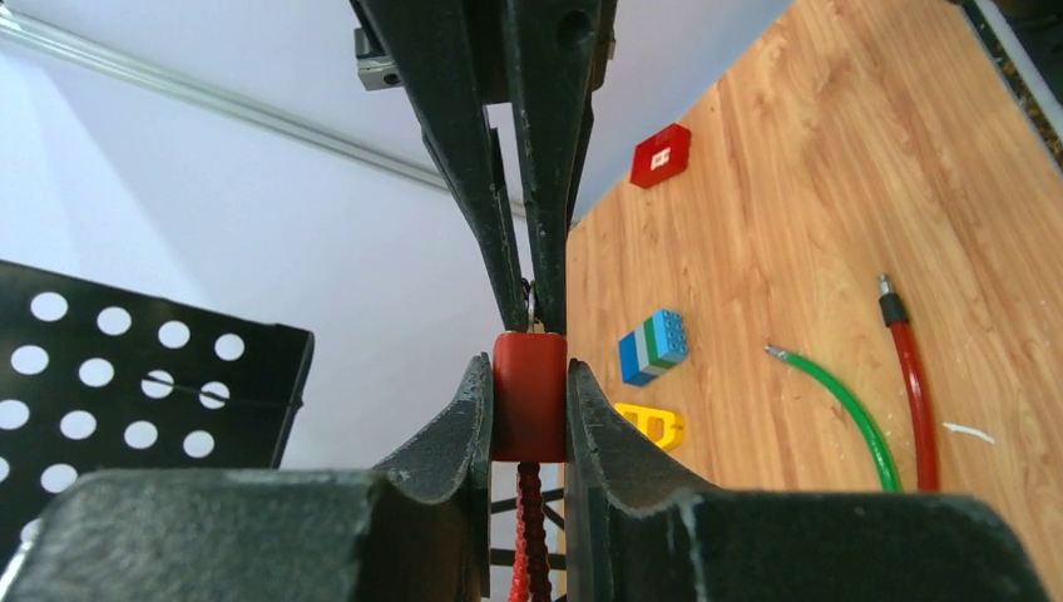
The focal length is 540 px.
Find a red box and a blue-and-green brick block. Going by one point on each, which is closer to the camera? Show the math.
Red box: at (662, 153), depth ≈ 80.7 cm
Blue-and-green brick block: at (654, 344), depth ≈ 68.7 cm
Depths: 68.7 < 80.7
Closer to the camera: blue-and-green brick block
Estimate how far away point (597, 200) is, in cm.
106.9
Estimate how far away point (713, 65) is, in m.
0.807
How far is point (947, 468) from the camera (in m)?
0.387
